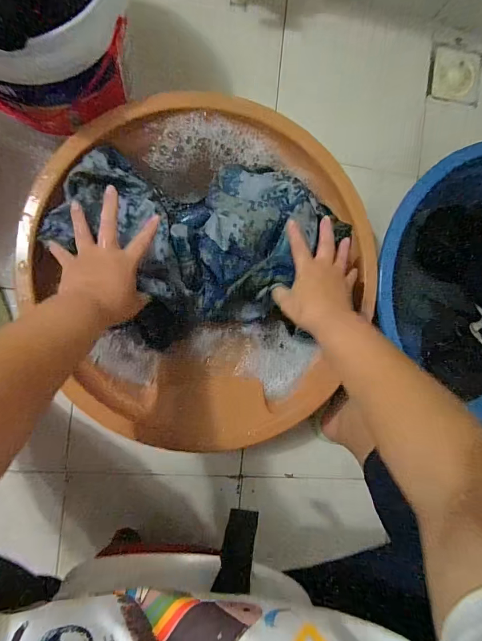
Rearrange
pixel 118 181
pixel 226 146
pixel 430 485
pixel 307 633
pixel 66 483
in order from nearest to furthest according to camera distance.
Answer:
pixel 307 633
pixel 430 485
pixel 118 181
pixel 226 146
pixel 66 483

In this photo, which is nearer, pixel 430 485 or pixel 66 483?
pixel 430 485

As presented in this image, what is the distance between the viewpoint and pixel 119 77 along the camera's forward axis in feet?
1.726

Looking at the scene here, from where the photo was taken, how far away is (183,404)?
1.808 ft

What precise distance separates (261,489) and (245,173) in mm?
543

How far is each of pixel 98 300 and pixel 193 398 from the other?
0.243 meters

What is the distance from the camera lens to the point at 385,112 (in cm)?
77.0

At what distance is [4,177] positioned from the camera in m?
0.631

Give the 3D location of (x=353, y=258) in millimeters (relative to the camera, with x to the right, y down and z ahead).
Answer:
(171, -94, 565)

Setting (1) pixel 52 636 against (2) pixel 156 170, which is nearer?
(1) pixel 52 636

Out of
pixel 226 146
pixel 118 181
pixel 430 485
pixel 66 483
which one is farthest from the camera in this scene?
pixel 66 483

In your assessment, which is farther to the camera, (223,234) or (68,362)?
(223,234)

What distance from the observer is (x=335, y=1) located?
2.393ft

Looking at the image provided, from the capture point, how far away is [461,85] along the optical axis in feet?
2.511

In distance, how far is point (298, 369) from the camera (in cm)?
58.4

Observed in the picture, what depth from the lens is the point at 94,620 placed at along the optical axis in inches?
7.62

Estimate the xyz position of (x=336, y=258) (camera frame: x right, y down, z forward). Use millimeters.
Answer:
(123, -80, 482)

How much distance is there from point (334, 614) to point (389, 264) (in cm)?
46.9

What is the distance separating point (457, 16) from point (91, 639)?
3.453 feet

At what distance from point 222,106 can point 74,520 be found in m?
0.714

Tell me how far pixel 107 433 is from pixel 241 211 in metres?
0.462

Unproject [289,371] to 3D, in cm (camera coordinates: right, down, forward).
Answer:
(7.6, 8.0, 58.1)

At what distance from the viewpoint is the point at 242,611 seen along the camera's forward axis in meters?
0.216
